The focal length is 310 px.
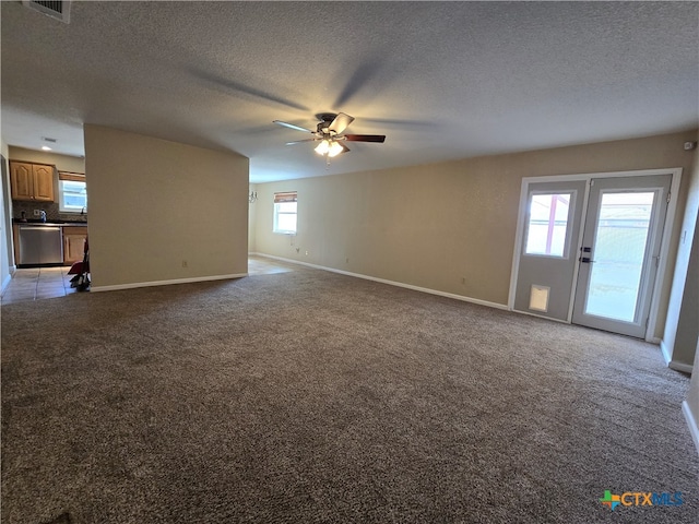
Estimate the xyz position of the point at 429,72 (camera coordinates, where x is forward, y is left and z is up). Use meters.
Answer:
(2.40, -0.63, 1.49)

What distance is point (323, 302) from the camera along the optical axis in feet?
15.3

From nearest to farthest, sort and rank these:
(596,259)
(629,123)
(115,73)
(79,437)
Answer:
(79,437) → (115,73) → (629,123) → (596,259)

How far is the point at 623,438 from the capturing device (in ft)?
6.23

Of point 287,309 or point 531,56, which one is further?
point 287,309

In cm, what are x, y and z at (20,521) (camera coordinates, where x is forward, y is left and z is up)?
(120, 130, -102)

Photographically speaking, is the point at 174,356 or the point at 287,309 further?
the point at 287,309

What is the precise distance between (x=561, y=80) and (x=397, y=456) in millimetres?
2987

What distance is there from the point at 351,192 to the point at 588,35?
541cm

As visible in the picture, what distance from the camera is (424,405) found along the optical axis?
213cm

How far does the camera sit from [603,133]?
3.59 meters

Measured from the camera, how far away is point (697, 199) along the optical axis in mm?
2902

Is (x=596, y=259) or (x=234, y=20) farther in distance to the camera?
(x=596, y=259)

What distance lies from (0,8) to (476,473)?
12.5 ft

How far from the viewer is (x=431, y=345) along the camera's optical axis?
321 cm

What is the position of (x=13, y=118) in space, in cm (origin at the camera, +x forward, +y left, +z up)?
(409, 450, 193)

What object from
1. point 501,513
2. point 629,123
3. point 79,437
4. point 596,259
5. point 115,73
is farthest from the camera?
point 596,259

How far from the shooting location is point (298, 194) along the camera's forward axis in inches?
330

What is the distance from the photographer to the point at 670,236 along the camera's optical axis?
3.48 meters

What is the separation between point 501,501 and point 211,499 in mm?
1304

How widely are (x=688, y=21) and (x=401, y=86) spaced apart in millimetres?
1742

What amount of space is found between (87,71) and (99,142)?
7.25 feet

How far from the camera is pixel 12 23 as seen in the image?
2.02 meters
